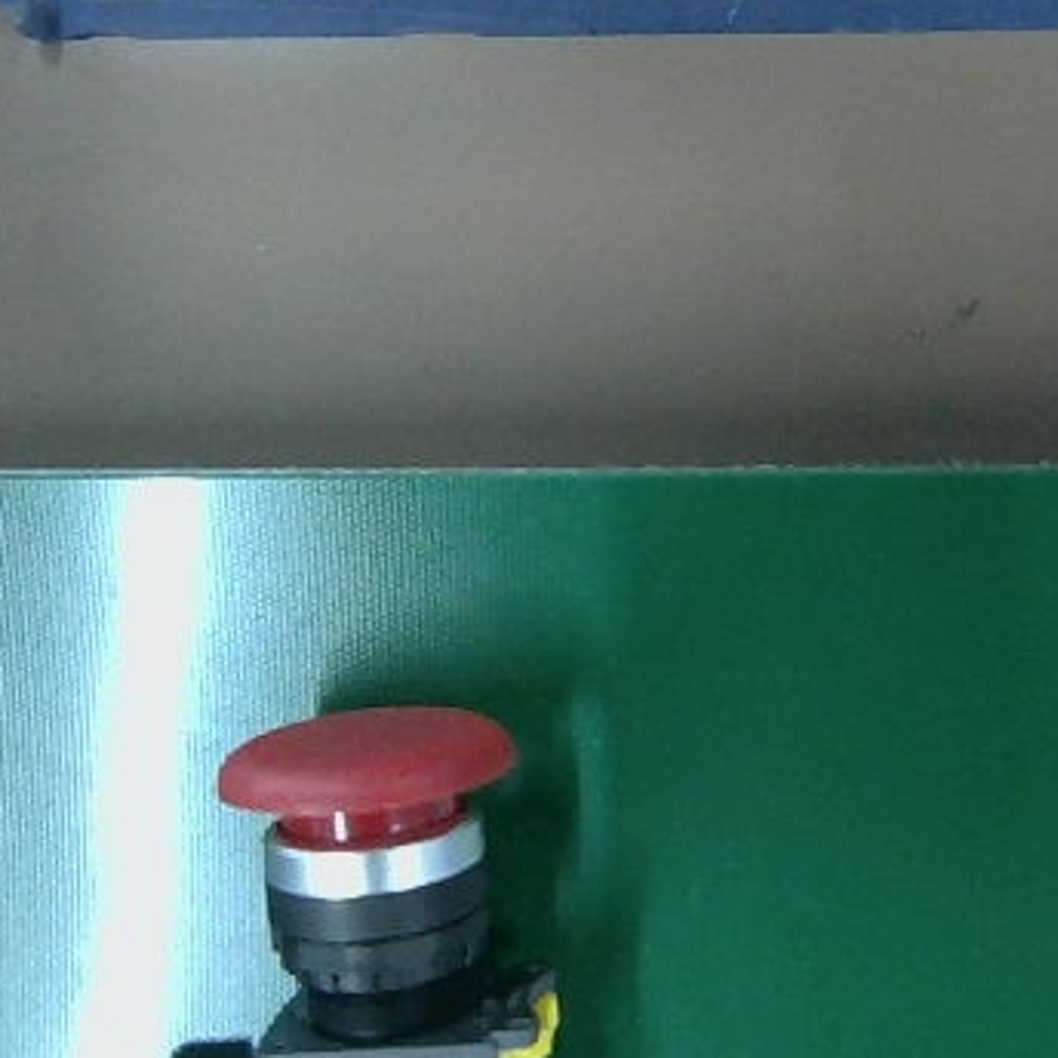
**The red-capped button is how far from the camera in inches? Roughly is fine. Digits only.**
7

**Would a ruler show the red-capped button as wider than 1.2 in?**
no

